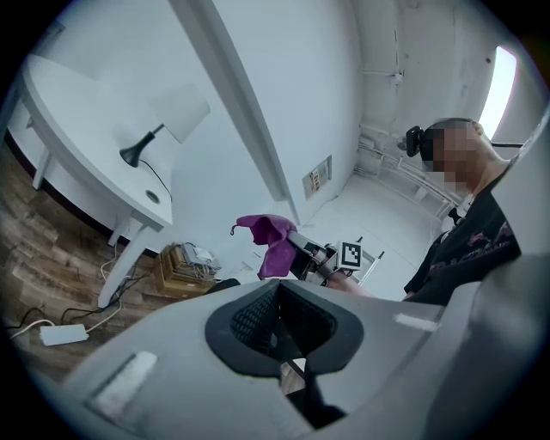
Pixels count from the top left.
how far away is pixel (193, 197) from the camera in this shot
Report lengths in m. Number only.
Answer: 0.899
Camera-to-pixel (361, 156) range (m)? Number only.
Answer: 1.939
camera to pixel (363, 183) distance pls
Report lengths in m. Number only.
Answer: 2.189
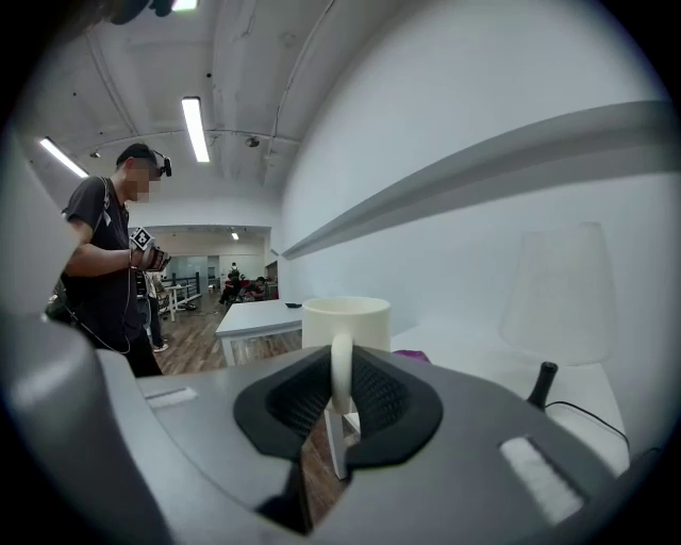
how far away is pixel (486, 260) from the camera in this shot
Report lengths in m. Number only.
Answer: 0.499
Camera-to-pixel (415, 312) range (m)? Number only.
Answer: 0.799
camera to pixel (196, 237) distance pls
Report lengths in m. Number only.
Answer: 3.639
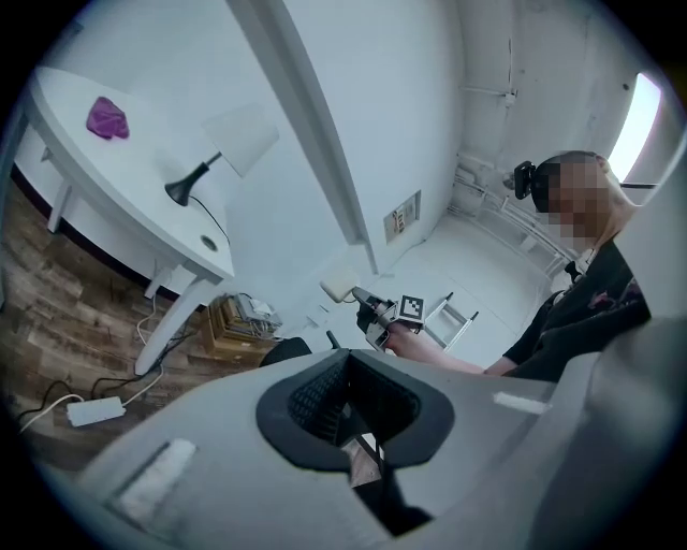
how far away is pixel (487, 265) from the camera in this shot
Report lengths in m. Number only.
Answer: 1.821
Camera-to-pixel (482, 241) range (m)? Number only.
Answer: 1.971
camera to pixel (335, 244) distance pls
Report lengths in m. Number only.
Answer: 1.438
